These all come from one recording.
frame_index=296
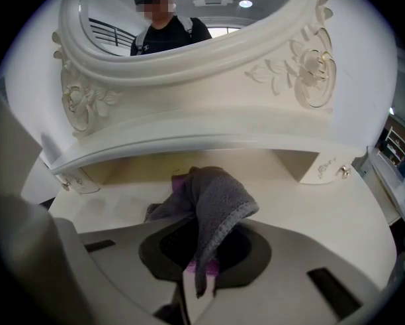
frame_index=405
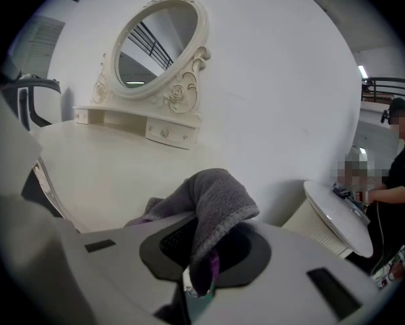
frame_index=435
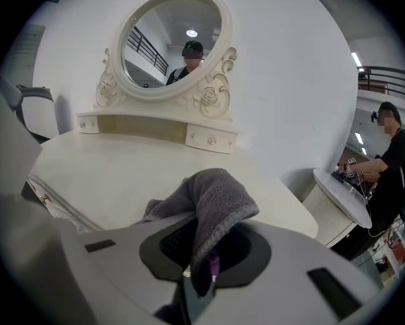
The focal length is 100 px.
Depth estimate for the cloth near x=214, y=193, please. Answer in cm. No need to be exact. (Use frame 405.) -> Seen from the camera, the cloth near x=214, y=193 lies at a depth of 9 centimeters.
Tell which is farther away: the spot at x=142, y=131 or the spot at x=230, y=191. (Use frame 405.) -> Of the spot at x=142, y=131 and the spot at x=230, y=191, the more remote from the camera is the spot at x=142, y=131.
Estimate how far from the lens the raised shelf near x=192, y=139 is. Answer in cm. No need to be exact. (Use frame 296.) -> The raised shelf near x=192, y=139 has a depth from the camera of 8 centimeters.
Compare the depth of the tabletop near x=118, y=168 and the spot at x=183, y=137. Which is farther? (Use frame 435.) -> Ranking the tabletop near x=118, y=168 and the spot at x=183, y=137 by depth, the farther comes out as the spot at x=183, y=137.
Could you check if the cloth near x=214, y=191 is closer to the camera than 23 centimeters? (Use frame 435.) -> Yes
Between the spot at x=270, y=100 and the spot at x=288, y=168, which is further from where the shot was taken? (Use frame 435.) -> In terms of distance to the camera, between the spot at x=288, y=168 and the spot at x=270, y=100 the larger belongs to the spot at x=288, y=168.
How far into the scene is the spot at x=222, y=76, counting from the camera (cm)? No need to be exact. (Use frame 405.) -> The z-distance from the camera to the spot at x=222, y=76 is 34 centimeters.
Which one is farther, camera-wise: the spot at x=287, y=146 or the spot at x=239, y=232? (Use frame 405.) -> Ranking the spot at x=287, y=146 and the spot at x=239, y=232 by depth, the farther comes out as the spot at x=287, y=146.
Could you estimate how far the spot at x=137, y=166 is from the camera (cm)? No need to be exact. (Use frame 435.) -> The estimated depth of the spot at x=137, y=166 from the camera is 20 centimeters.
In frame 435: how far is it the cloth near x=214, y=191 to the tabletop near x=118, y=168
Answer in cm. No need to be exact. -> The direct distance between the cloth near x=214, y=191 and the tabletop near x=118, y=168 works out to 21 centimeters.
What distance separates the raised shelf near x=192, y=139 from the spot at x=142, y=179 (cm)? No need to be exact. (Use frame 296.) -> As the crow flies, the raised shelf near x=192, y=139 to the spot at x=142, y=179 is 15 centimeters.
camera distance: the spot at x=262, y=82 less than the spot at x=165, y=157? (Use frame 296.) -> Yes
